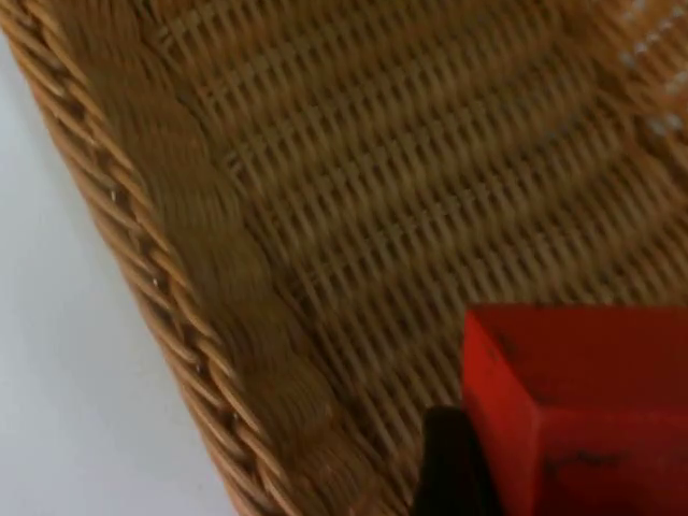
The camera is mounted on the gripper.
What's the camera's distance to the spot at column 513, row 60? Round it. Spell it out.
twenty-three centimetres
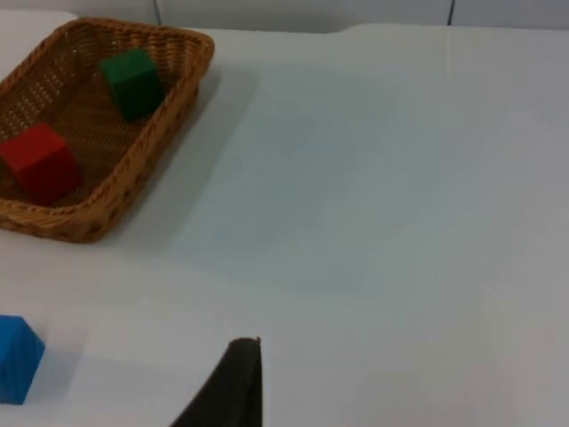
What's the camera's distance to the spot at column 74, row 97? Round it. Spell it out.
sixty-three centimetres
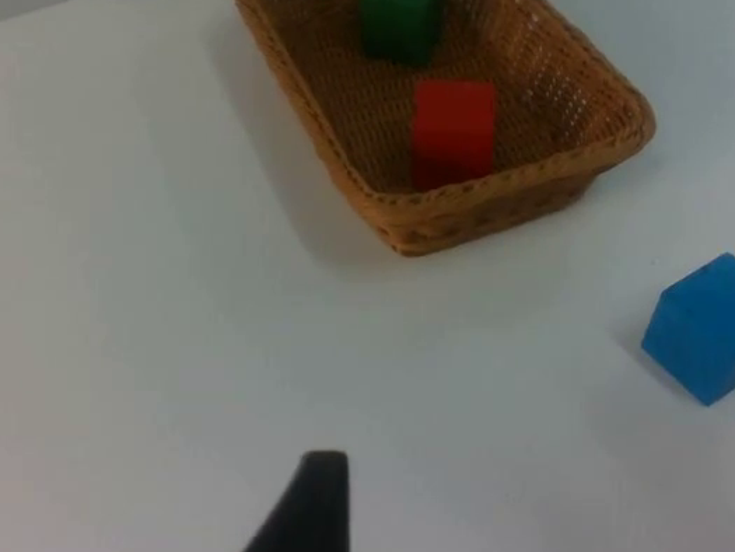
What's the camera's distance to the spot at column 403, row 217? Round it. Spell it out.
forty-six centimetres
